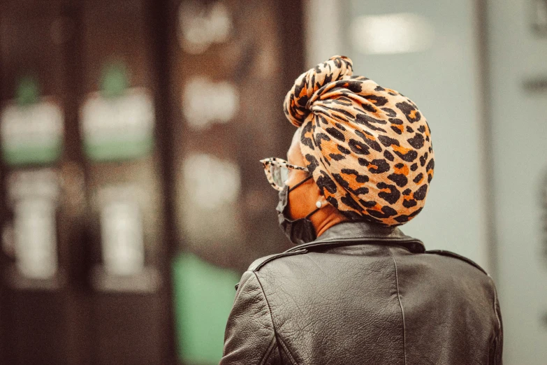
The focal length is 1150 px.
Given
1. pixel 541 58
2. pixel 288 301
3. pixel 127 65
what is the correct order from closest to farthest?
pixel 288 301
pixel 541 58
pixel 127 65

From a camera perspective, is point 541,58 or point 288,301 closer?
point 288,301

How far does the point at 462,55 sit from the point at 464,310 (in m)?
3.87

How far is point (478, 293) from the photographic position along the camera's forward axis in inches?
127

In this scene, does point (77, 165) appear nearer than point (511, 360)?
No

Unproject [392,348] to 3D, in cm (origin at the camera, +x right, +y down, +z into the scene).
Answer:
(30, 42, 289)

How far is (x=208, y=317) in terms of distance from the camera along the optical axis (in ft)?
30.4

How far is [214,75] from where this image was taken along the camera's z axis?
8.93 m

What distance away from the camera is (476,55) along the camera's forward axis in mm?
6703

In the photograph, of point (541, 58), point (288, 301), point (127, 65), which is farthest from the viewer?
point (127, 65)

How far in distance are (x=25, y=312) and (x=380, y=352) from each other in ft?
28.0

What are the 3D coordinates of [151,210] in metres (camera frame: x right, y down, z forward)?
(-1.03, 0.23, 9.70)

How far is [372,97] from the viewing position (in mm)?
3002

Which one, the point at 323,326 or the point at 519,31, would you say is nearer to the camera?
the point at 323,326

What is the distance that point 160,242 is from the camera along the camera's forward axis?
9.55 m

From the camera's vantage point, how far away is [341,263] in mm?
2967

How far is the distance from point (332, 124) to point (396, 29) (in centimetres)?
421

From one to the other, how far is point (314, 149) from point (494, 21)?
387 cm

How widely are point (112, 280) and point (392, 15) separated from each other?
13.6 feet

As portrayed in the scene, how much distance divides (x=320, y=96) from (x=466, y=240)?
3880 millimetres

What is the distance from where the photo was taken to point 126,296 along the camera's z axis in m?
9.91

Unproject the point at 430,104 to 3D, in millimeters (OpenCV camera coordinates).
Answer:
(941, -466, 6887)

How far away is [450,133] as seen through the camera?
6797 mm
